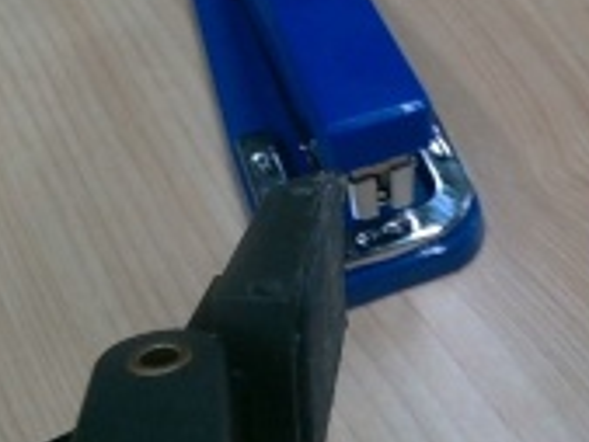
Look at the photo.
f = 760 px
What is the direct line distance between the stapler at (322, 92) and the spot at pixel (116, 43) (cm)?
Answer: It comes to 11.6 cm.
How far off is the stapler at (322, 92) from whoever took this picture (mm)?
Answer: About 158 mm.
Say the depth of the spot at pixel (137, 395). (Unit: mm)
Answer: That's 68 mm.
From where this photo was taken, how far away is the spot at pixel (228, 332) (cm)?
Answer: It's about 7.5 cm away.
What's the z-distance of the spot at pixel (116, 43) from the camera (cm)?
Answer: Roughly 25.2 cm.
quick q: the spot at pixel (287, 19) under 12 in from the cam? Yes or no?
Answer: Yes
